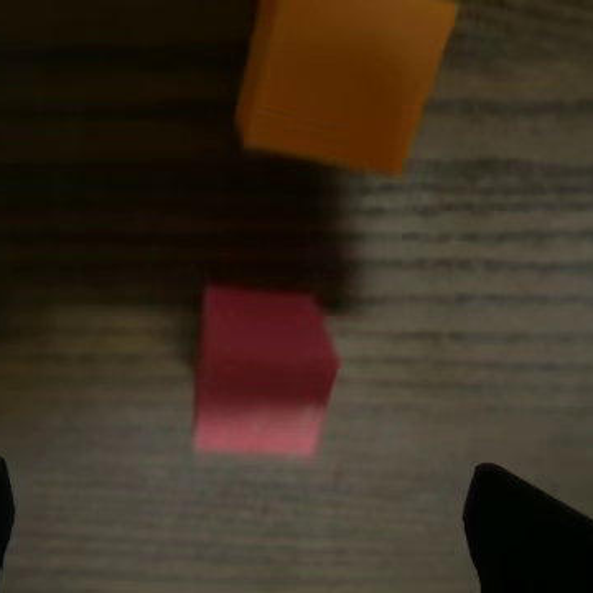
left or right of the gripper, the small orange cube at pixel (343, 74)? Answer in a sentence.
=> From the hand's current position, the small orange cube at pixel (343, 74) is to the right.
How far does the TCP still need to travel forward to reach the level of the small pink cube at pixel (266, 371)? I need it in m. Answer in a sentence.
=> Depth-wise, along the approach, the small pink cube at pixel (266, 371) lies in front of the fingers by 0.013 m.
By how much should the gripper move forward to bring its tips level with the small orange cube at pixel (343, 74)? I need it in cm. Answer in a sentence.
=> To be level with the small orange cube at pixel (343, 74), the gripper must still advance 1.5 cm.
